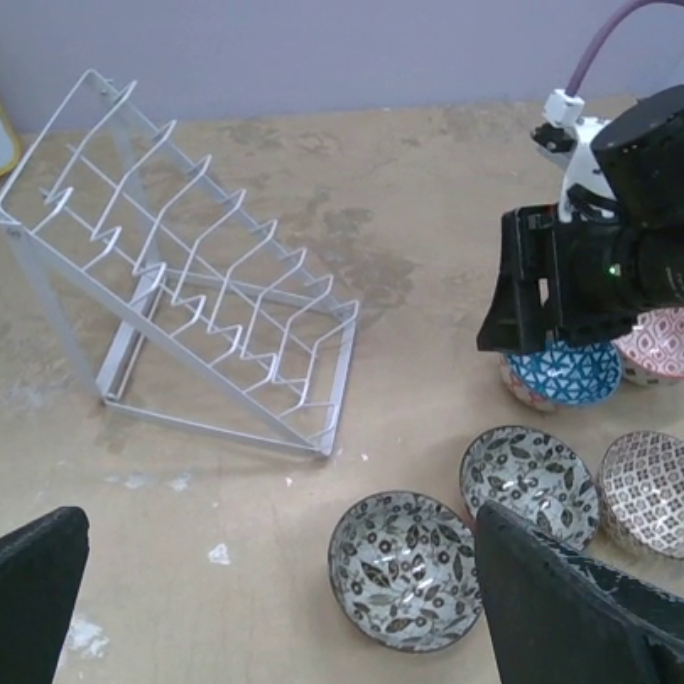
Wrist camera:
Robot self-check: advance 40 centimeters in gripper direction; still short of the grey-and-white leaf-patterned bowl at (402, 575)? no
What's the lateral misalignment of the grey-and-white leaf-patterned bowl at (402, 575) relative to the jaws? right by 7.7 centimeters
